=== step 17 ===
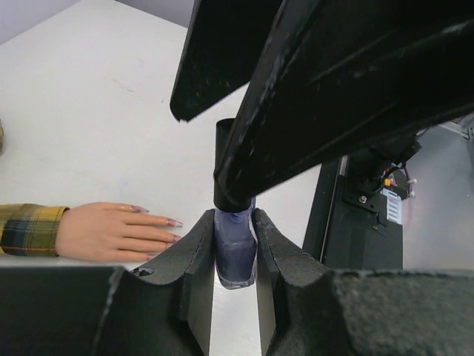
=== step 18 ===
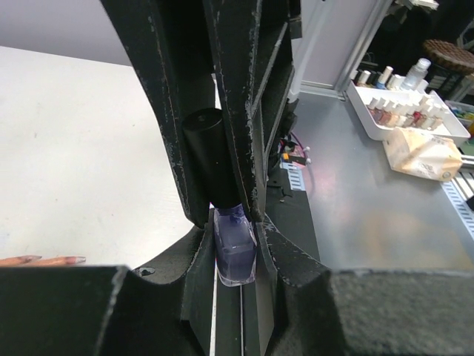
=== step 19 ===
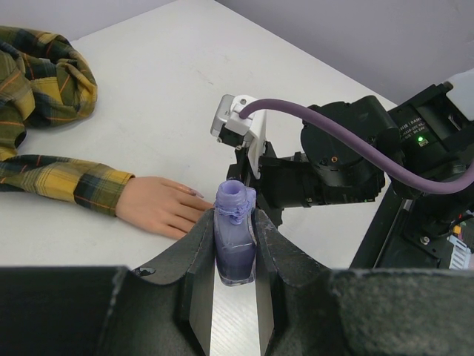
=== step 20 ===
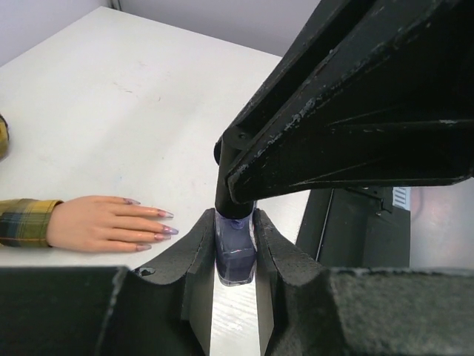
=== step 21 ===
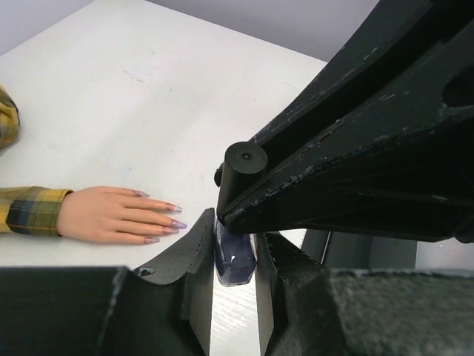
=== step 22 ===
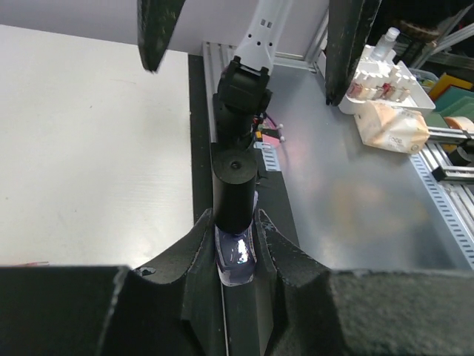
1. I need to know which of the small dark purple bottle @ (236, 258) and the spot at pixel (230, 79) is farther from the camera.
the spot at pixel (230, 79)
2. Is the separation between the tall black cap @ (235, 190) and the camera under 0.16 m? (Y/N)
Y
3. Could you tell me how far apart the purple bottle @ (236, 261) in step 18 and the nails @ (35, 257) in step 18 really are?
0.394 m
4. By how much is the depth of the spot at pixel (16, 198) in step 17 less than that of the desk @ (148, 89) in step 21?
0.171 m
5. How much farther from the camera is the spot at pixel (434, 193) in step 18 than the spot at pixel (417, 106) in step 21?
0.567 m
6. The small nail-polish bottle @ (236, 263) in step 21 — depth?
0.120 m
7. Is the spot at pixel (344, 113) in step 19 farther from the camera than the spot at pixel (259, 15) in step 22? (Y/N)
N
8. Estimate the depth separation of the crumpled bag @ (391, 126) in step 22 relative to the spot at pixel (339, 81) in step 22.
0.521 m
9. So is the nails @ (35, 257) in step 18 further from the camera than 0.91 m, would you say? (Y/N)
N
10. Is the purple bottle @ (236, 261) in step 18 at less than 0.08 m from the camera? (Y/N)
N
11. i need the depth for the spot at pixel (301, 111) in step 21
0.093 m
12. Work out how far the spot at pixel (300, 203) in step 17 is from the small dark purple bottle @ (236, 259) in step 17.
0.407 m
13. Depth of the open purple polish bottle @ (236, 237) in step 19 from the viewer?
0.119 m
